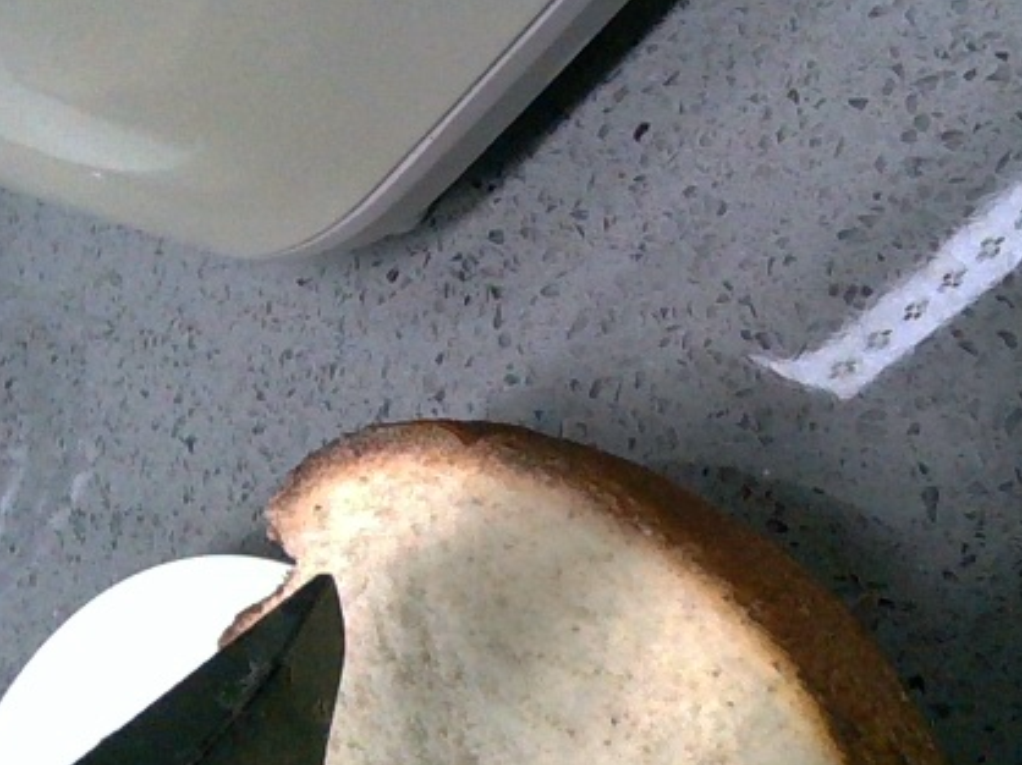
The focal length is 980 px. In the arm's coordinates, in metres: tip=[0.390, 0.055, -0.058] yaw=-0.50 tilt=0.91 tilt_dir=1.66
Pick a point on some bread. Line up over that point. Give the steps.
Bread: at (624, 744)
Spot straight below the gripper: (720, 608)
Gap right in the picture ≈ -0.005 m
Gap up in the picture ≈ -0.013 m
Picture right, in the arm's axes = (cos(yaw), sin(yaw)) = (cos(-0.50), sin(-0.50)) = (0.878, -0.479)
Picture up, in the arm's axes = (-sin(yaw), cos(yaw)) = (0.479, 0.878)
Move = gap right · picture right + gap up · picture up = -0.005 · (0.878, -0.479) + (-0.013) · (0.479, 0.878) = (-0.011, -0.009) m
Goal = tip + move = (0.390, 0.055) + (-0.011, -0.009) = (0.379, 0.046) m
Distance to move = √((-0.011)² + (-0.009)²) = 0.014 m
Lined up to begin with (within 0.02 m)? 0.014 < 0.02, so yes
